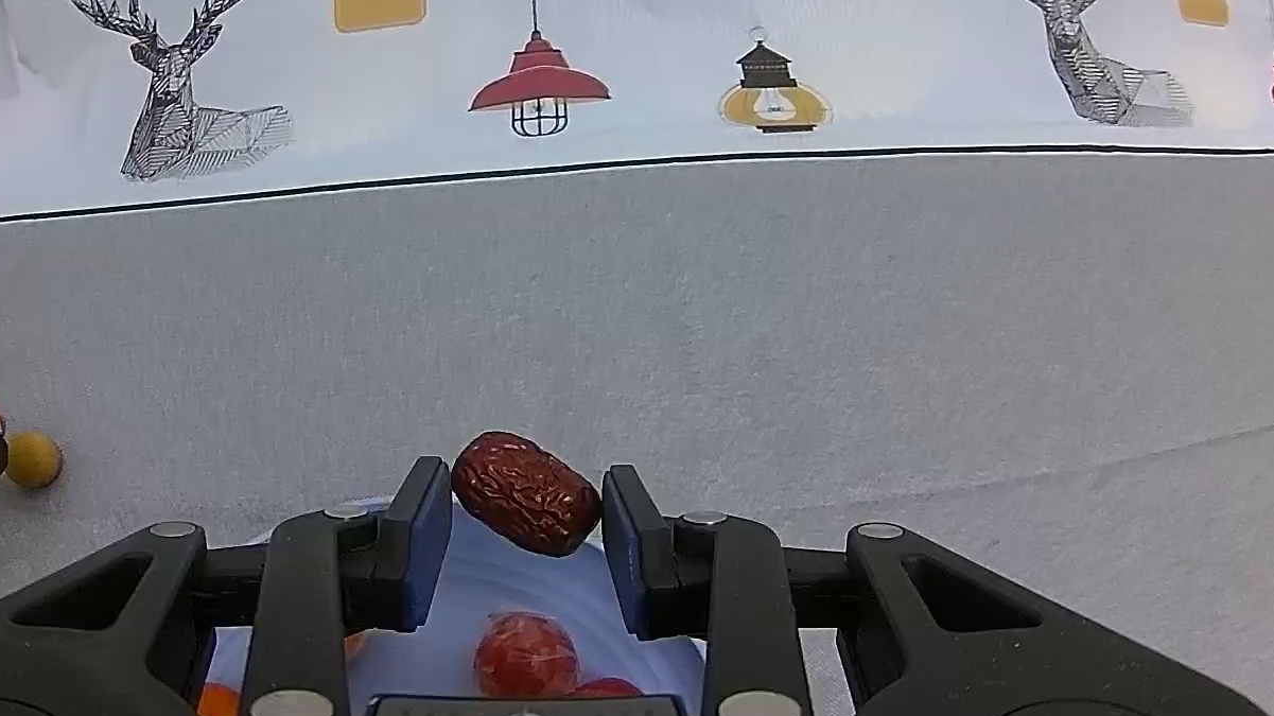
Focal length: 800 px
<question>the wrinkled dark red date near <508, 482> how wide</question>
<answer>Something like 18 millimetres.</answer>
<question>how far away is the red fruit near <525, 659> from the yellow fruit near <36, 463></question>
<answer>Roughly 234 millimetres.</answer>
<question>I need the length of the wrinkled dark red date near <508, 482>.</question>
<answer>I'd say 28 millimetres.</answer>
